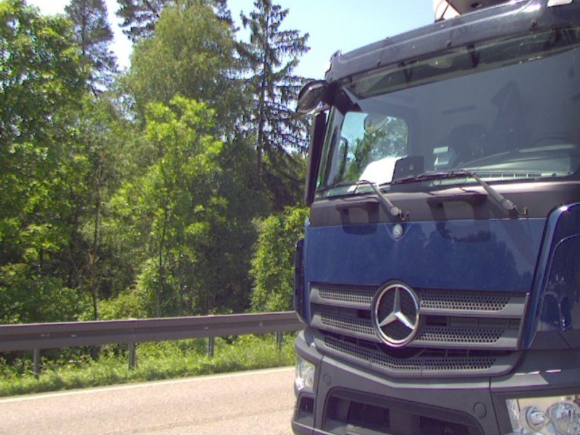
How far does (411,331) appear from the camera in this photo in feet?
13.7

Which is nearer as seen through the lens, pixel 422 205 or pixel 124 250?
pixel 422 205

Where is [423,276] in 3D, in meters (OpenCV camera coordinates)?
(0.76, 0.33, 4.07)

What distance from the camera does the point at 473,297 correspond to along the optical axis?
152 inches

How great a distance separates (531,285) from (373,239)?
43.5 inches

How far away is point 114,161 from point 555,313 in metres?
30.3

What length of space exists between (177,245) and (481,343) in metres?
20.1

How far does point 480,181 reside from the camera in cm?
396

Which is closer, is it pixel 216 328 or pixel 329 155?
pixel 329 155

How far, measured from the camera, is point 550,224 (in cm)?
361

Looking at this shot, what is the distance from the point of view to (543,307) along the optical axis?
3.55 metres

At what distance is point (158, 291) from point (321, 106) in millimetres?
19087

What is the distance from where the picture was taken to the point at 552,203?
3.59 m

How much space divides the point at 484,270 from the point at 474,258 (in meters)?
0.09

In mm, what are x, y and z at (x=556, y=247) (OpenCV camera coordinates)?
(1316, 141, 3544)

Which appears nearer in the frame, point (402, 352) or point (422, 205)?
point (422, 205)

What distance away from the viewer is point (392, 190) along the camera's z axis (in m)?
4.39

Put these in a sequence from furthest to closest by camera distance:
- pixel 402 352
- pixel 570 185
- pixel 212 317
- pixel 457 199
pixel 212 317
pixel 402 352
pixel 457 199
pixel 570 185

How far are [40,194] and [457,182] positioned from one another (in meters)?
18.5

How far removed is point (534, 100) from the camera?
211 inches

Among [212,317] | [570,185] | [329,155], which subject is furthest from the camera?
[212,317]

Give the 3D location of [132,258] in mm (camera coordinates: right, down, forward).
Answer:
(-7062, 1806, 32314)

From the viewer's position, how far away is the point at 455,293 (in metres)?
3.92
